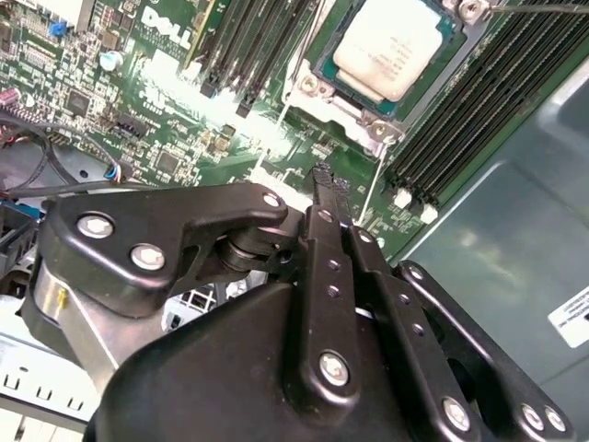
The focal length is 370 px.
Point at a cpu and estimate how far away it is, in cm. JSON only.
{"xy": [393, 44], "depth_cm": 17.8}
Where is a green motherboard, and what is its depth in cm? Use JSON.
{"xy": [174, 120], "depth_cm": 21.1}
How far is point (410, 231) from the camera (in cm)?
24.6
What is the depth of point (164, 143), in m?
0.219
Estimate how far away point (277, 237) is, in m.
0.110
